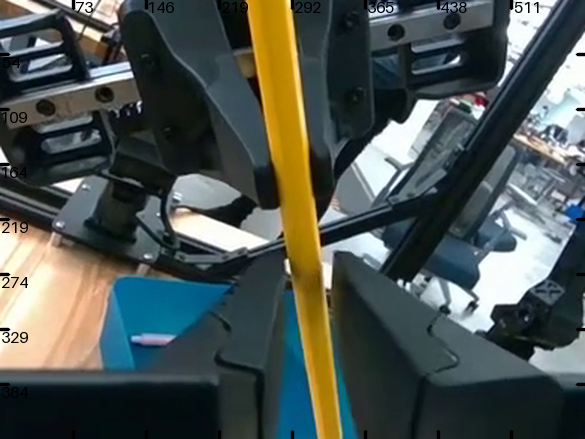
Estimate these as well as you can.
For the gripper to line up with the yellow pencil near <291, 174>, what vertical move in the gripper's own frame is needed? Up by 0.9 inches
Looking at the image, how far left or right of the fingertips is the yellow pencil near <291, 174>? Left by 0.2 inches
